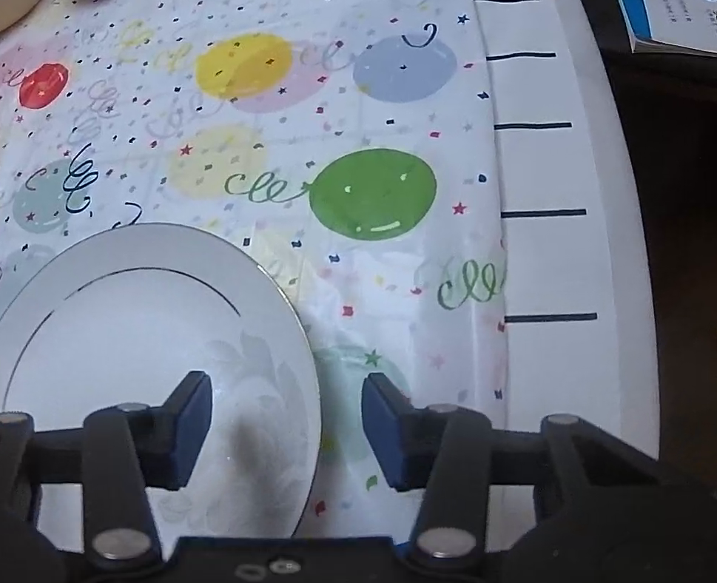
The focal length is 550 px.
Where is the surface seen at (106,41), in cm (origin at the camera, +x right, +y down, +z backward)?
(-14.9, -15.1, -28.2)

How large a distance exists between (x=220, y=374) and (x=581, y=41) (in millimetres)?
201

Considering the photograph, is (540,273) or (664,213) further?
(664,213)

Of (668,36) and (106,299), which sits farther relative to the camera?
(668,36)

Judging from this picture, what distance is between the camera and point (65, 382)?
17.9cm

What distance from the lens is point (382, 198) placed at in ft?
0.657

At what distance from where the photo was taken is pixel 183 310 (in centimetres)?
17.9

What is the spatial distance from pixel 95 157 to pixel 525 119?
0.654 ft

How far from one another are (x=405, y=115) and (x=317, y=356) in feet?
0.331

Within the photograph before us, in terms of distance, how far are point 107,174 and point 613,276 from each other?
0.220m

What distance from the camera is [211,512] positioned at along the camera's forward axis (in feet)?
0.548

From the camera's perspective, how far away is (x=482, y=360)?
169 mm

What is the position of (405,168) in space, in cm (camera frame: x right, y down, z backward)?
(1.8, -4.6, -20.2)

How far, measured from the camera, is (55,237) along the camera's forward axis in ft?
0.756

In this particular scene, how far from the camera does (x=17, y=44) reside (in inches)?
12.08

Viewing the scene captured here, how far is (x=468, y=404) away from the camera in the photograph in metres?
0.165

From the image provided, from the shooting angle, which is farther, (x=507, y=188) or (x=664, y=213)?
(x=664, y=213)

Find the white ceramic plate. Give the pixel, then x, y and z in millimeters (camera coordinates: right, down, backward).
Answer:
(151, 345), at (-70, 19, -178)
